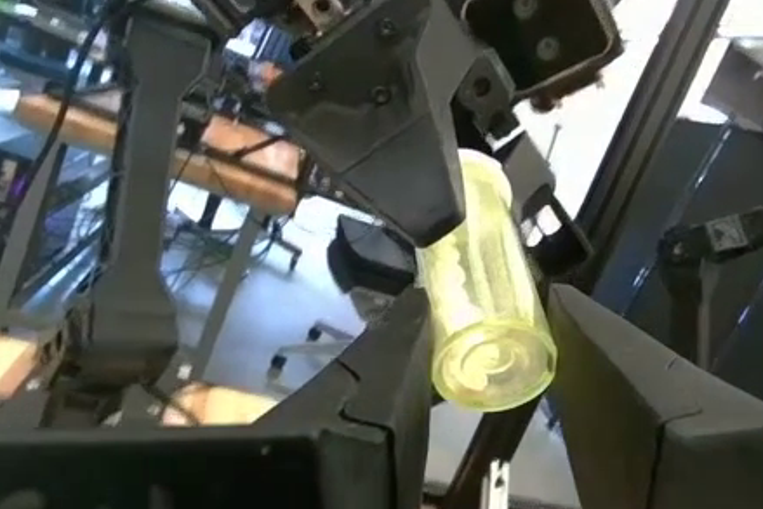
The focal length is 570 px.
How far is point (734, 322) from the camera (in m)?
2.218
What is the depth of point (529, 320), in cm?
9.7
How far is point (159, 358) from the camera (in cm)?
46.0
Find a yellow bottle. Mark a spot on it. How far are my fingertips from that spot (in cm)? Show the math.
Where the fingertips would meet: at (485, 316), depth ≈ 11.0 cm
Yellow bottle: at (494, 344), depth ≈ 9.7 cm
Forward = object depth − fingertip depth = 9.7 − 11.0 = -1.3 cm
Right of the fingertips ≈ 0.0 cm
Down from the fingertips ≈ 0.3 cm
Distance = √(forward² + right² + down²) = √((-1.3)² + 0.0² + 0.3²) = 1.3 cm
